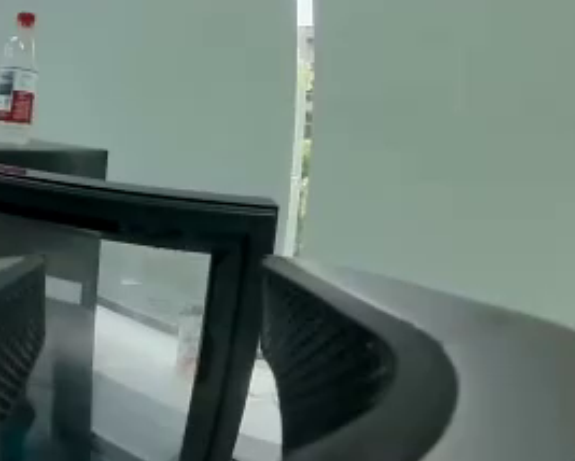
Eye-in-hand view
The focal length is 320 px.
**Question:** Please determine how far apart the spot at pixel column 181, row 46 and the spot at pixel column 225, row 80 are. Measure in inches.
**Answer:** Close to 7.2 inches.

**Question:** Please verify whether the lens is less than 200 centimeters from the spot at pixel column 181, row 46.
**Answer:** Yes.

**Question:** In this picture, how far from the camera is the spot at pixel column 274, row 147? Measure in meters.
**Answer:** Somewhere near 0.877 meters.

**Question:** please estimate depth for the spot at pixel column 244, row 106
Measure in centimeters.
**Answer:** 85.7 centimeters, roughly.

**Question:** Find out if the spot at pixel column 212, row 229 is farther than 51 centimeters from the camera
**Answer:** No.

